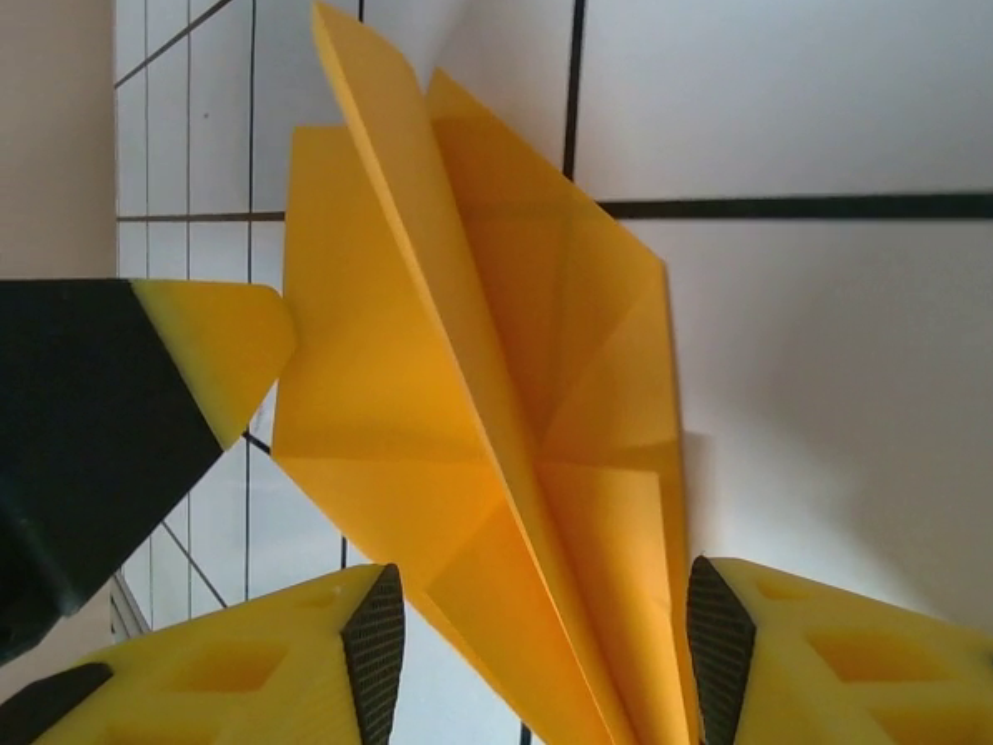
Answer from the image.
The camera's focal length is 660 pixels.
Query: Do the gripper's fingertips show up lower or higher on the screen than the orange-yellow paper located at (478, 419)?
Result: The gripper's fingertips are lower in the image.
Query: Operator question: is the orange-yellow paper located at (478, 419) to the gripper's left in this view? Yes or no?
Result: yes
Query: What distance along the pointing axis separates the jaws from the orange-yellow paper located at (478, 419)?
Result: 0.034 m along the approach axis.
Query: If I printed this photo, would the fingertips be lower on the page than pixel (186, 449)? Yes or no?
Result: Yes.
